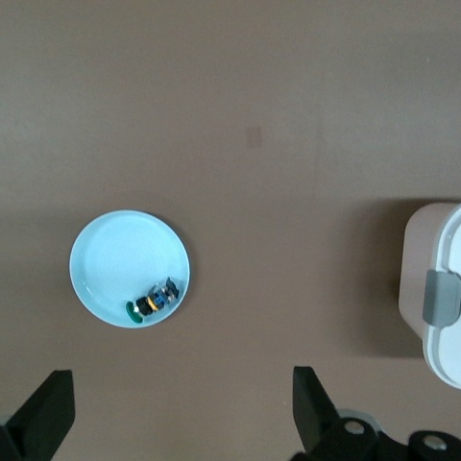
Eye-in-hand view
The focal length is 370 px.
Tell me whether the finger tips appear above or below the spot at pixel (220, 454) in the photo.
Above
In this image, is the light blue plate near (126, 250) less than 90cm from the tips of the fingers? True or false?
True
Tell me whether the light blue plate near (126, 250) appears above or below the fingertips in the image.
Above
